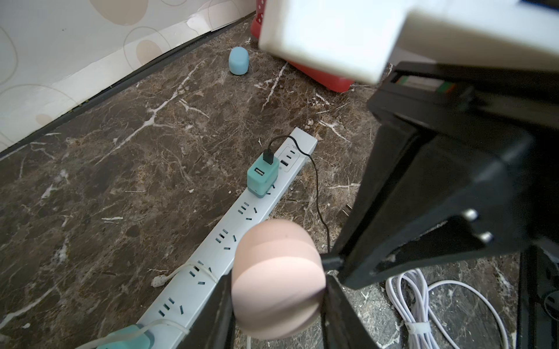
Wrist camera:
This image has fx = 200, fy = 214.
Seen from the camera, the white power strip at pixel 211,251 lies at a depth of 23.3cm.
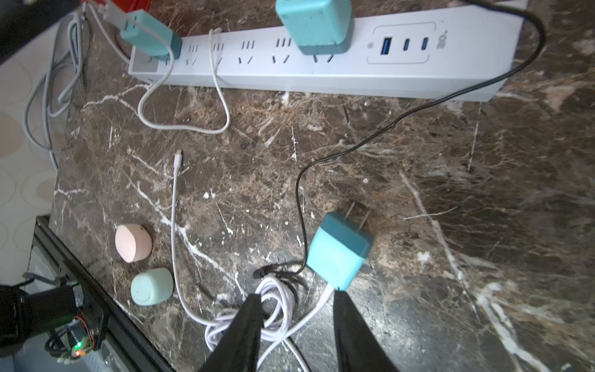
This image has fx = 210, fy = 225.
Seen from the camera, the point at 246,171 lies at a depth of 23.7cm.
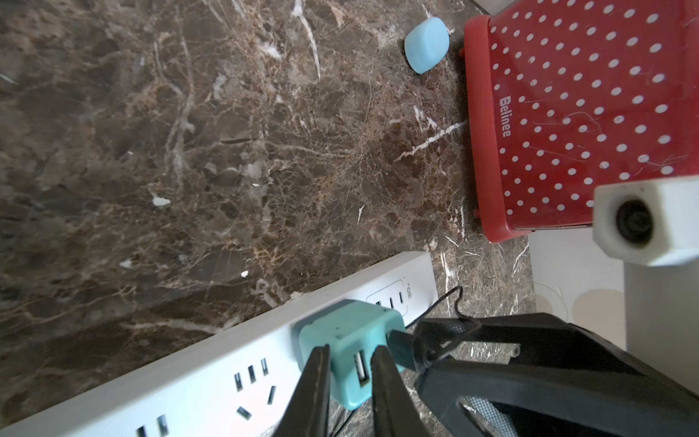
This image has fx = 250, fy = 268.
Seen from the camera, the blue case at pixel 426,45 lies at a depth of 25.1cm.
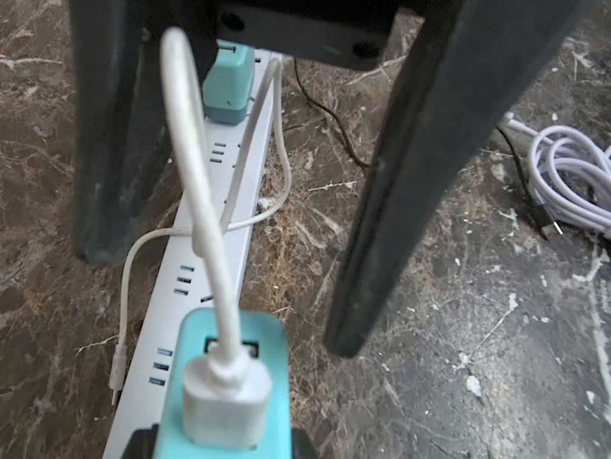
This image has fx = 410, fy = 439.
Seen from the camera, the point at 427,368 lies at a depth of 23.7cm.
